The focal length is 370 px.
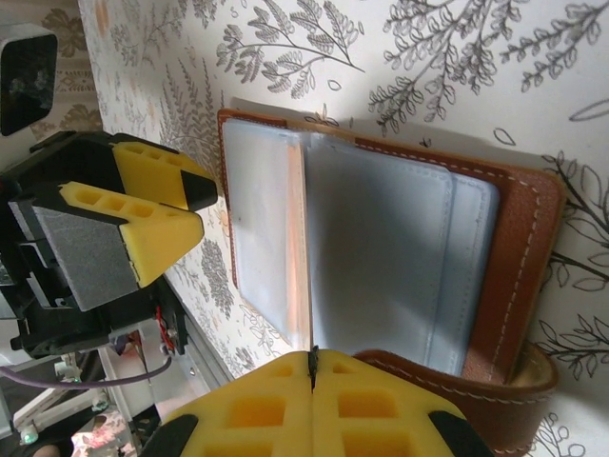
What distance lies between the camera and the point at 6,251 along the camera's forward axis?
163 mm

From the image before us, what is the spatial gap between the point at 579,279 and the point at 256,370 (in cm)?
7.1

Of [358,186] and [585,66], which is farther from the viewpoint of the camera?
[358,186]

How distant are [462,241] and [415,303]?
25mm

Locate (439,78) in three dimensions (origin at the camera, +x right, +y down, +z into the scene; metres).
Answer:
(0.033, -0.037, 0.093)

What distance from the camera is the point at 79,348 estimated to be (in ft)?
1.344

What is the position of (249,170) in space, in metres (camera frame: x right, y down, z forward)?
(-0.025, -0.025, 0.164)

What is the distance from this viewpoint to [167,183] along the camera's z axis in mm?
219

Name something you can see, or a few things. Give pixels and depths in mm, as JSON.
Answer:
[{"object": "holder", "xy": [390, 243], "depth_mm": 107}]

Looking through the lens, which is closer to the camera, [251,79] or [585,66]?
[585,66]

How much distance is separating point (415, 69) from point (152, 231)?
0.432ft

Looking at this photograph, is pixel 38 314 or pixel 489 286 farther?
pixel 38 314

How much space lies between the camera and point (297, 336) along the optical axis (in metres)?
0.160

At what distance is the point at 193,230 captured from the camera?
0.612 feet

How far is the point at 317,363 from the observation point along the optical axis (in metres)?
0.082

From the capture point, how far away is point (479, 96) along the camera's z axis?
85 mm

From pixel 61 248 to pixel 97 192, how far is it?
2.9cm

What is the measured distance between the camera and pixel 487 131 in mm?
86
